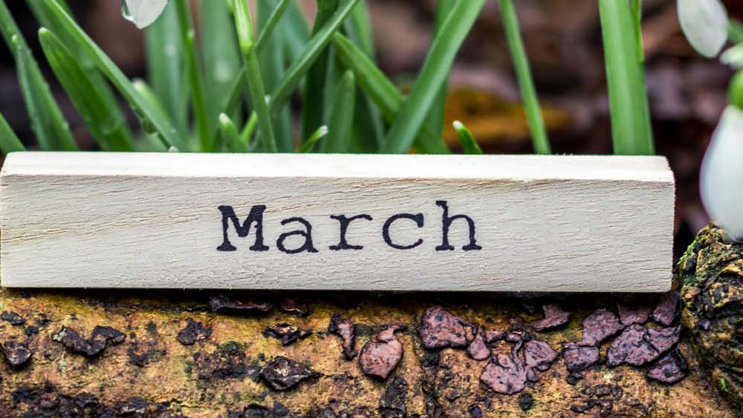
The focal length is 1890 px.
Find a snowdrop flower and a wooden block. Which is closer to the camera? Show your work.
Snowdrop flower: pixel (738, 162), depth ≈ 25.4 cm
Wooden block: pixel (337, 221), depth ≈ 30.5 cm
Depths: 25.4 < 30.5
Closer: snowdrop flower
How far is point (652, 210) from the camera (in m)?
0.305
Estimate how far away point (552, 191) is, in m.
0.305
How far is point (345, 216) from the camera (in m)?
0.305
